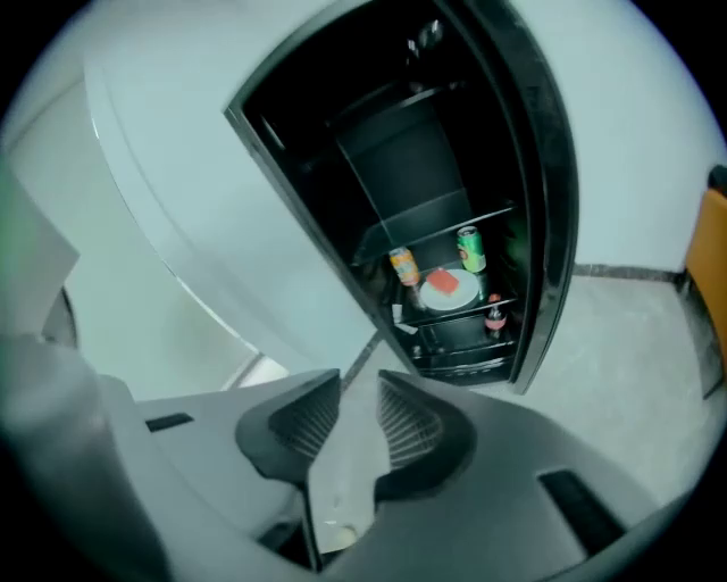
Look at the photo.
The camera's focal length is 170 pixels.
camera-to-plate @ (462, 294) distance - 386 millimeters
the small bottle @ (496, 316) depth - 382 millimeters
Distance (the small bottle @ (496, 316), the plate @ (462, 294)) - 122 millimeters
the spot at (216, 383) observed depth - 578 millimeters
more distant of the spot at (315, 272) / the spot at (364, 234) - the spot at (315, 272)
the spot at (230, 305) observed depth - 509 millimeters
